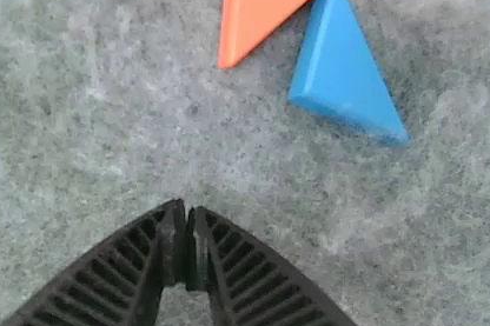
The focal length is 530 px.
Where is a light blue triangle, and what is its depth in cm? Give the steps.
Location: (345, 68)
Endpoints: (288, 96), (373, 59)
Size in the image = √((373 − 288)² + (96 − 59)²) = 93 px
Physical size ≈ 2.4 cm
Distance from the camera = focal length × physical size ÷ size in the image = 530 × 2.4 ÷ 93 = 13.7 cm
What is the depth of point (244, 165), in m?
0.135
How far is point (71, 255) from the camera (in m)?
0.125
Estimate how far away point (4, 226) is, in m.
0.121
